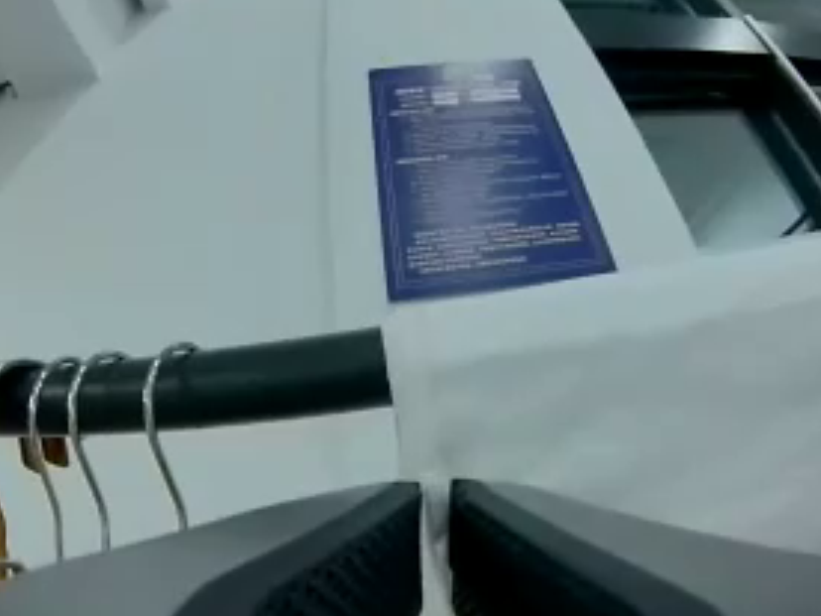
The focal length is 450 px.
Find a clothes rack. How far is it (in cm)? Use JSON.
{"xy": [322, 373], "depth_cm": 12.5}
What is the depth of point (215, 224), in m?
0.607
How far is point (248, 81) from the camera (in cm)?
76.5
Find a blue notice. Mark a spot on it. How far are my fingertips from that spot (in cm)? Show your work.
Where the fingertips would meet: at (471, 468), depth ≈ 11.0 cm
Blue notice: at (483, 194), depth ≈ 62.5 cm
Forward = object depth − fingertip depth = 62.5 − 11.0 = 51.5 cm
Right of the fingertips ≈ 5.2 cm
Down from the fingertips ≈ -14.7 cm
Total distance = √(forward² + right² + down²) = √(51.5² + 5.2² + (-14.7)²) = 53.8 cm
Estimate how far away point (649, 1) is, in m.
1.912
